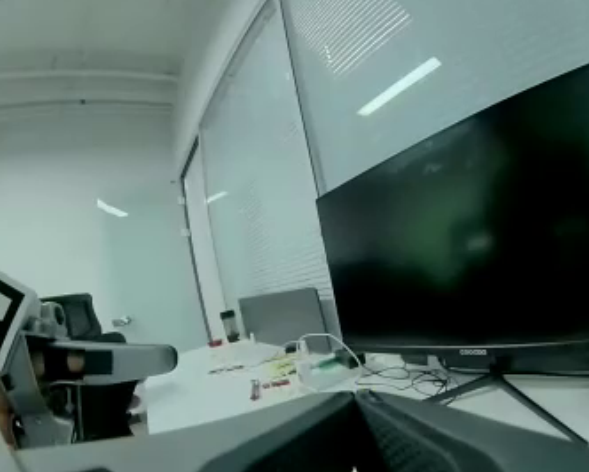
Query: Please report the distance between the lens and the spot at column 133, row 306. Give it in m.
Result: about 2.552 m
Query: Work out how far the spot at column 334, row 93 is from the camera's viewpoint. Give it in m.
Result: about 0.802 m
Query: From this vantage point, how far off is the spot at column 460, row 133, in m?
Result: about 0.346 m
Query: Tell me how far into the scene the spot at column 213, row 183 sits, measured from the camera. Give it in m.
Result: about 1.857 m
